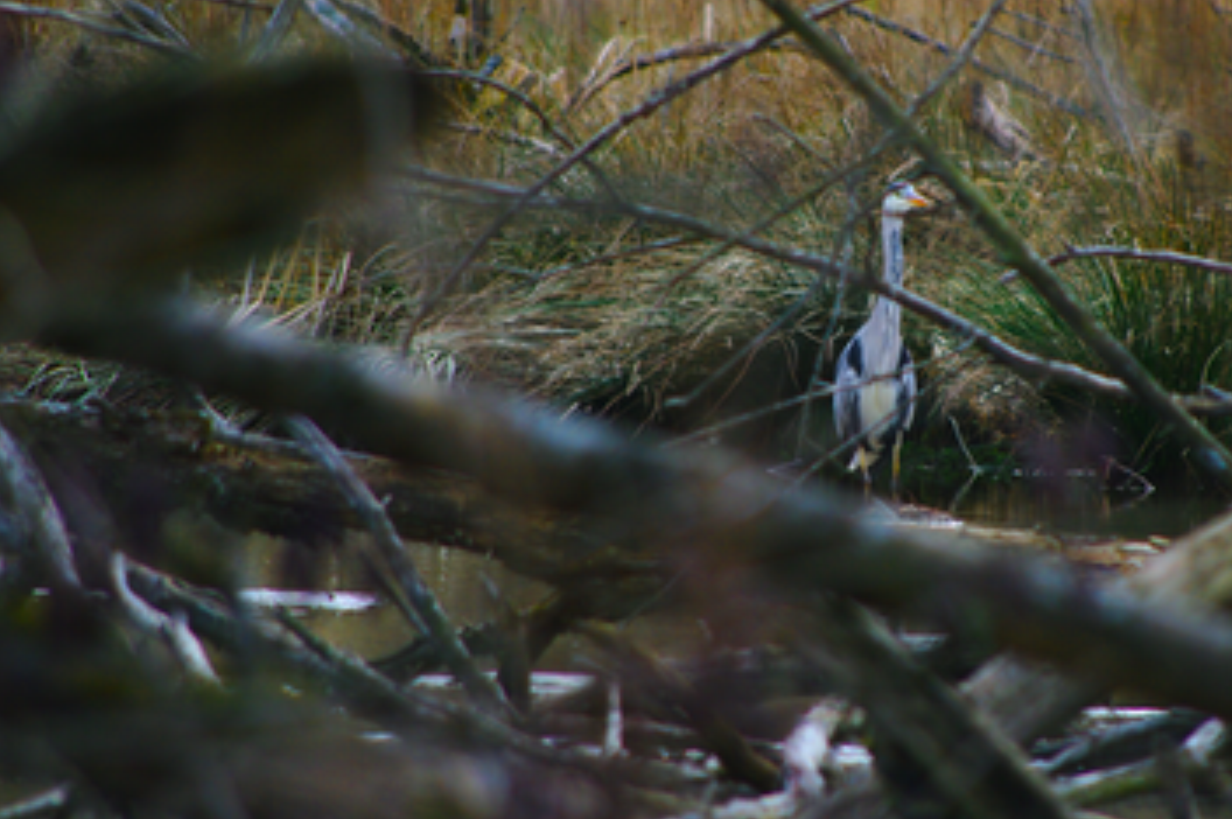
Tell me how far into the scene the lying log near (x=995, y=596) sits, measured from the camera. (in metres)
3.25 m
How far off is the thin twig near (x=400, y=565) from whoever took this picture? (in metres)
4.27 m
